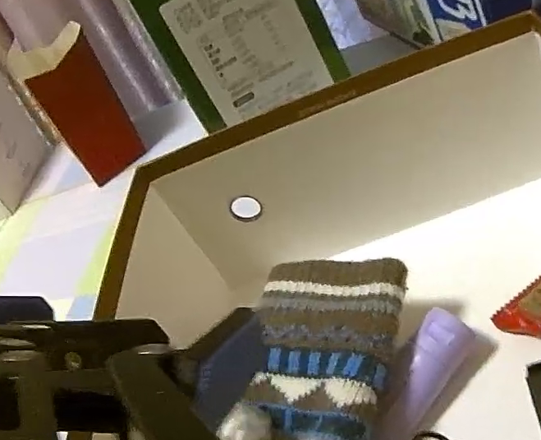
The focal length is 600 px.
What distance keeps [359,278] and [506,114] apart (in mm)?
128

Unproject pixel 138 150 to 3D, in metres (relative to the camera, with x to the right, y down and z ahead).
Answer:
(-0.144, -0.072, 0.651)

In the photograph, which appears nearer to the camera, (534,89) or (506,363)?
(506,363)

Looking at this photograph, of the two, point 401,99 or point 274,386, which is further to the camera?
point 401,99

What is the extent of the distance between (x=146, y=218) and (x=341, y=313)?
127 mm

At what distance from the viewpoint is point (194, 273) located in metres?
0.38

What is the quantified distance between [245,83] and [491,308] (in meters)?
0.26

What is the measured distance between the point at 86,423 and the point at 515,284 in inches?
11.15

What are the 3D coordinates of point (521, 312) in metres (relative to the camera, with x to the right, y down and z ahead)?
(0.121, 0.047, 0.281)

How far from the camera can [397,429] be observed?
0.27 metres

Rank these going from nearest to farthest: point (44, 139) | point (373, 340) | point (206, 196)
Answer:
point (373, 340)
point (206, 196)
point (44, 139)

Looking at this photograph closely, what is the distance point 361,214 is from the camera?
37.9cm

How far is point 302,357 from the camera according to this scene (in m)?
0.29

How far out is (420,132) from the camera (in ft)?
1.11

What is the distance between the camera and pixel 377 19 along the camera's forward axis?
606 mm

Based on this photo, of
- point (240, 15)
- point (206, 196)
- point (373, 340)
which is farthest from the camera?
point (240, 15)

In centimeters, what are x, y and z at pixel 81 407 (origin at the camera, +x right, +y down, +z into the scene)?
(-2.9, 2.7, 8.6)

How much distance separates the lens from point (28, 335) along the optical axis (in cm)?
15.5

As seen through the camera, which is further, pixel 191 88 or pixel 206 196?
pixel 191 88

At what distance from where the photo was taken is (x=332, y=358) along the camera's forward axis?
28.2 cm

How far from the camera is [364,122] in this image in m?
0.34

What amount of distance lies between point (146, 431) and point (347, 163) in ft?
0.96

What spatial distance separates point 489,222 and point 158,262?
0.20 metres
